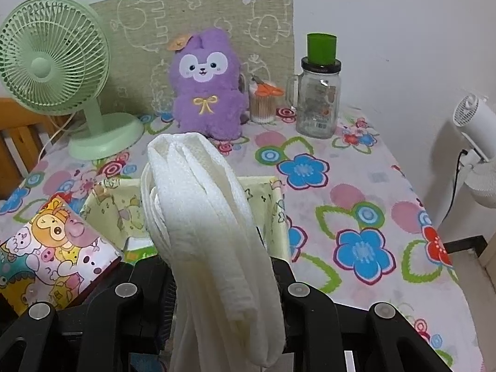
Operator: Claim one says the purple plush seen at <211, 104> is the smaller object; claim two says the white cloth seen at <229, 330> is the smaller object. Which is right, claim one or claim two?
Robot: Claim two
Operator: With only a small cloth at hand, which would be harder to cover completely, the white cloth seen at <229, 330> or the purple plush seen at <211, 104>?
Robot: The purple plush
